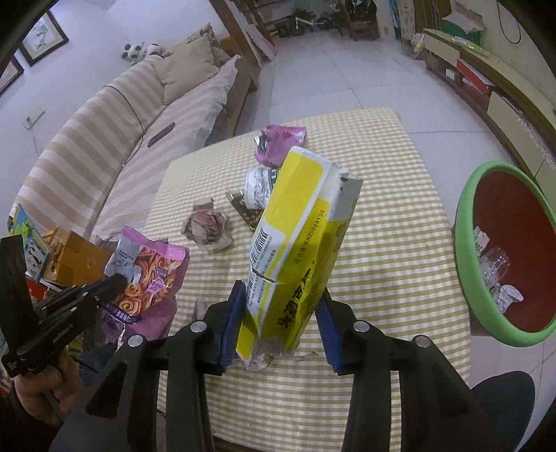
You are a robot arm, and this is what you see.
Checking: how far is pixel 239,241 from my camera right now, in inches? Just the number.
11.7
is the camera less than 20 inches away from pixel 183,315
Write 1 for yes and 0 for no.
1
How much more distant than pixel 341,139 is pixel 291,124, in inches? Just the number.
2.5
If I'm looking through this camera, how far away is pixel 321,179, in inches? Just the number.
3.0
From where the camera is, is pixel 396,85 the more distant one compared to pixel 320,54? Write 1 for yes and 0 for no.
0
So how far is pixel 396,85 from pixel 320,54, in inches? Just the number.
48.3
